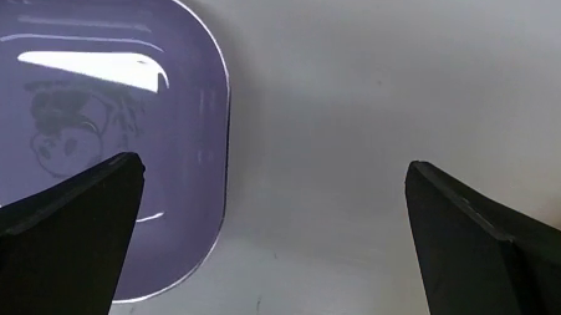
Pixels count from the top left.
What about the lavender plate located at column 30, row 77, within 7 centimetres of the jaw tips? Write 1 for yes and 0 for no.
0
